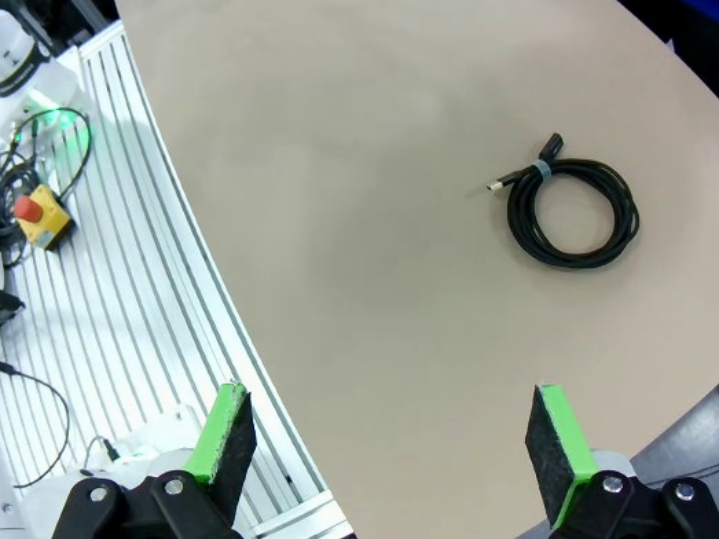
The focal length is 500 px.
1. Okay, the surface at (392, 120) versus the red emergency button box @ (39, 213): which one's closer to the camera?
The surface at (392, 120).
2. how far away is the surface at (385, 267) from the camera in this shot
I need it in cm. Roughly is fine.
47 cm.
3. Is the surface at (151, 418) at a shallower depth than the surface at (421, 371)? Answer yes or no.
No.
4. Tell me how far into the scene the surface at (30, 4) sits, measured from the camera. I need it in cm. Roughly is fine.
186 cm.
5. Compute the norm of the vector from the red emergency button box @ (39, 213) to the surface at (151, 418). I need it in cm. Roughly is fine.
38 cm.
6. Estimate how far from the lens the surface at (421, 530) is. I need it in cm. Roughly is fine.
39 cm.
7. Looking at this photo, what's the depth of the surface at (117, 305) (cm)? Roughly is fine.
68 cm.
